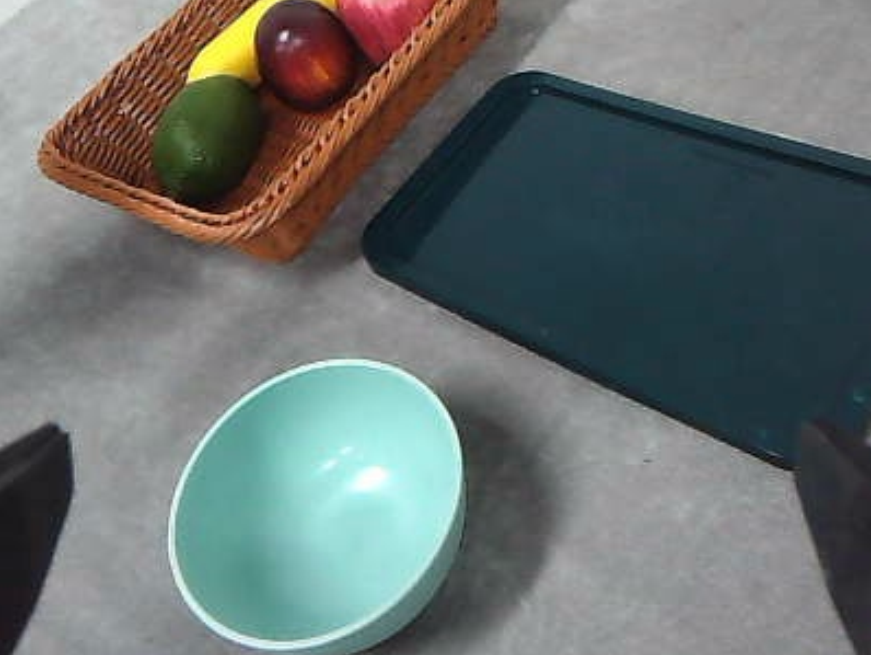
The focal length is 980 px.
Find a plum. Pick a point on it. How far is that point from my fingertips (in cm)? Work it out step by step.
Where the fingertips would meet: at (441, 453), depth ≈ 12.3 cm
Plum: at (303, 51), depth ≈ 58.0 cm
Forward = object depth − fingertip depth = 58.0 − 12.3 = 45.7 cm
Right of the fingertips ≈ -7.8 cm
Down from the fingertips ≈ -12.7 cm
Distance = √(forward² + right² + down²) = √(45.7² + (-7.8)² + (-12.7)²) = 48.1 cm
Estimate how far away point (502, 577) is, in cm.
40.1
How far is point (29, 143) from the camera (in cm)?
70.4
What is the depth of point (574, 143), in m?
0.549
